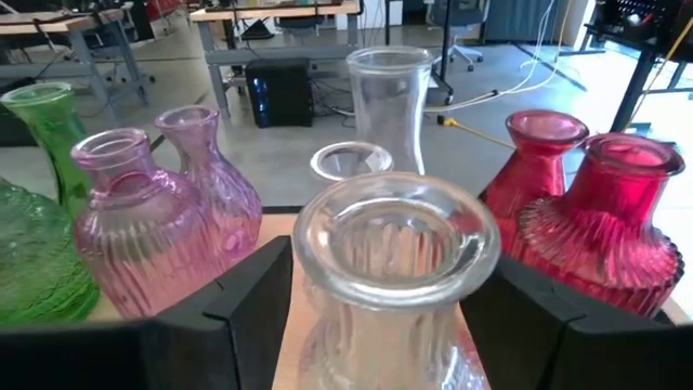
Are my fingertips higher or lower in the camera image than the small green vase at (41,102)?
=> Lower.
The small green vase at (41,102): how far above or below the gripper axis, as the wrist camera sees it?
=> Up 3.3 centimetres.
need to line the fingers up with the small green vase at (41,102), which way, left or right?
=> Left.
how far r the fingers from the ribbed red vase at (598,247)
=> 9.0 centimetres.
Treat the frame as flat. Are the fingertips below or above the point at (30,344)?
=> Above.
